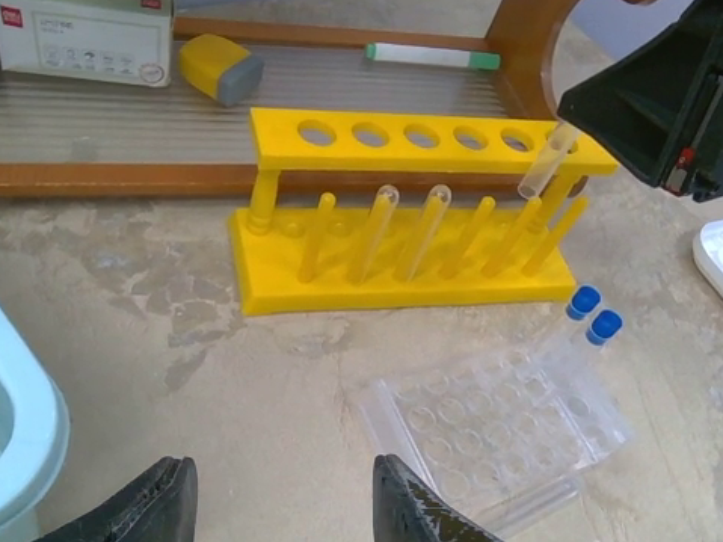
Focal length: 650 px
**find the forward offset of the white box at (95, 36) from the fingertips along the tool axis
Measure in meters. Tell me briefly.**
Looks like 0.357 metres.

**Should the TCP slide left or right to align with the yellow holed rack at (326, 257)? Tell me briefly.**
Right, I think.

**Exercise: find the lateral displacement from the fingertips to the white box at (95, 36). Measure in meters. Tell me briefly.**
Roughly 0.136 metres left.

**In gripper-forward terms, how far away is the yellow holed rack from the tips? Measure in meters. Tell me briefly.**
0.243 metres forward.

